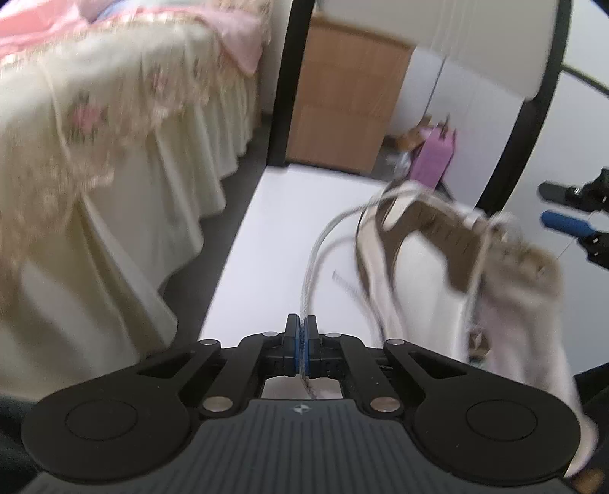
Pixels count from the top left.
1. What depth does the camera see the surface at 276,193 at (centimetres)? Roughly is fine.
29 cm
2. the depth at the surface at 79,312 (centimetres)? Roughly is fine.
21 cm
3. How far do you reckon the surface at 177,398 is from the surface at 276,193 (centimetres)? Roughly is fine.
25 cm
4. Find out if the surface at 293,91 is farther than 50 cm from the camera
nope
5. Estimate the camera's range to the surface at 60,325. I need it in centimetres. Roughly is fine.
19 cm
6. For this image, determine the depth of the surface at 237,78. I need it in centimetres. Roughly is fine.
66 cm
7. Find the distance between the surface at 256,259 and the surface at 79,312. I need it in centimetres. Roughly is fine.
19 cm
